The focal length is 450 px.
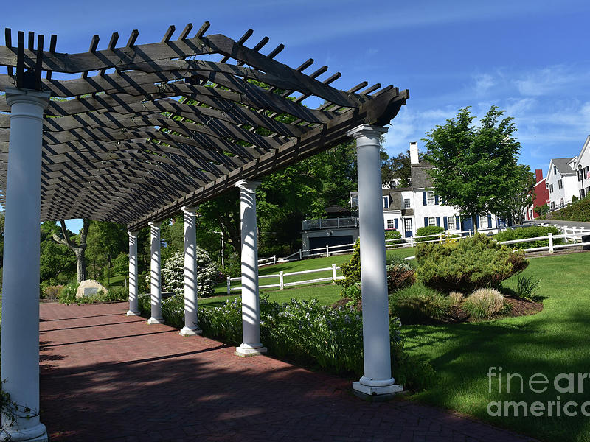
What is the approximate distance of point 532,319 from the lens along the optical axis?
979cm

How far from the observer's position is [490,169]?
33.0 metres

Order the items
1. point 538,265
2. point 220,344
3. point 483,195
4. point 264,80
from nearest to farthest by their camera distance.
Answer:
point 264,80
point 220,344
point 538,265
point 483,195

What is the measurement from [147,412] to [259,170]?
4.72m

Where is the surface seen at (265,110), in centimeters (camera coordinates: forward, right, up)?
(709, -46, 173)

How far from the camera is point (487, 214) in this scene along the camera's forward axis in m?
37.8

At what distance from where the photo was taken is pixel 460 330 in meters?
9.30

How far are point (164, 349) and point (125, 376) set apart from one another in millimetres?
2503

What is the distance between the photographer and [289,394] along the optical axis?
624 cm

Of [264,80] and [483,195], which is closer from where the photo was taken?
[264,80]

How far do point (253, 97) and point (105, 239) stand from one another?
3965cm

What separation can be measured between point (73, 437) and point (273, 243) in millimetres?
41576

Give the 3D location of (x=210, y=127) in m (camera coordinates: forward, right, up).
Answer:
(7.62, -1.43, 1.58)

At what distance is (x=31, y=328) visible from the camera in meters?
4.73

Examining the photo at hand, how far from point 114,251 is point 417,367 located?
144 ft

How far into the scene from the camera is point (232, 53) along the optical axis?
537 cm

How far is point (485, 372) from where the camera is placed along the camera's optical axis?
21.0 feet

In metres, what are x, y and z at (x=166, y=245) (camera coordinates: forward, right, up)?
(38.17, -10.92, -2.09)

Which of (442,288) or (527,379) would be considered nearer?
(527,379)

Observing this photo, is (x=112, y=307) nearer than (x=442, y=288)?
No

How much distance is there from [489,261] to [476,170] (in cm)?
2334

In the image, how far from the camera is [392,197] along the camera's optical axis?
52271 mm

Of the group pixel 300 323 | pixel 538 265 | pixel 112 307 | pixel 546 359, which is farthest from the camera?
pixel 112 307
